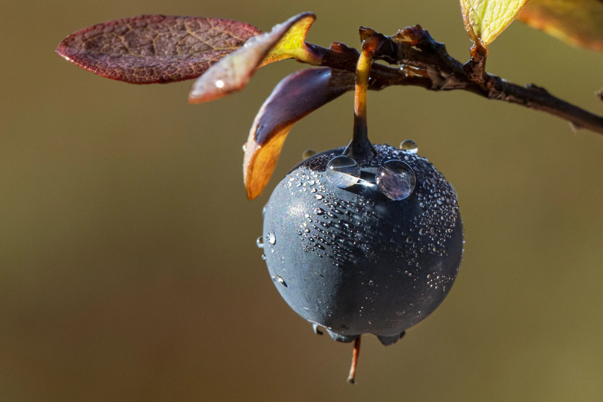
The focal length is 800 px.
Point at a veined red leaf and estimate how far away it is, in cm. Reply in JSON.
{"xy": [154, 47], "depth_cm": 4.0}
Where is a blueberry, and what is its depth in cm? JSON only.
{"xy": [364, 244], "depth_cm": 3.7}
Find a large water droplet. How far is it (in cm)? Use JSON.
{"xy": [395, 179], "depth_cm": 3.7}
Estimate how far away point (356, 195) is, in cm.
3.8
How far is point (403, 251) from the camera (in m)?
0.037
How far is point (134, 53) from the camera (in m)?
0.040
